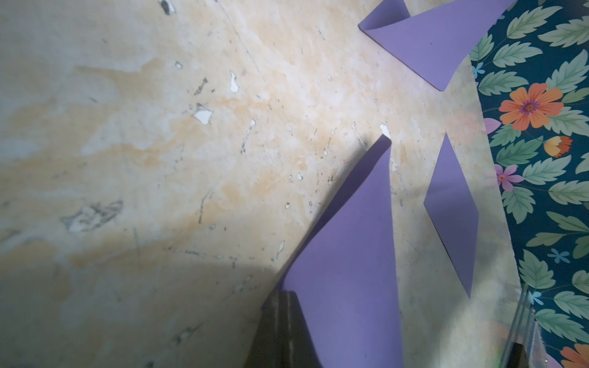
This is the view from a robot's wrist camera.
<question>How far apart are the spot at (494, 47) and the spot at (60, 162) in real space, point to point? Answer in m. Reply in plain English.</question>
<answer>A straight line from the spot at (494, 47) to the spot at (60, 162) would be 0.773 meters long.</answer>
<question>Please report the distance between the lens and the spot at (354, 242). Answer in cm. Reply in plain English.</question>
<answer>The z-distance from the camera to the spot at (354, 242) is 12.3 centimeters.</answer>
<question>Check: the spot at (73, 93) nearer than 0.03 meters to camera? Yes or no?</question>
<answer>No.</answer>
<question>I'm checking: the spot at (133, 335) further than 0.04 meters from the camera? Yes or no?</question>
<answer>Yes.</answer>
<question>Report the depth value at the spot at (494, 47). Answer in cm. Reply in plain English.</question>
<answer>The depth of the spot at (494, 47) is 49.1 centimeters.</answer>
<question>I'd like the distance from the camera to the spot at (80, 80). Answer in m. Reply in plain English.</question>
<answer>From where the picture was taken, the spot at (80, 80) is about 0.067 meters away.</answer>
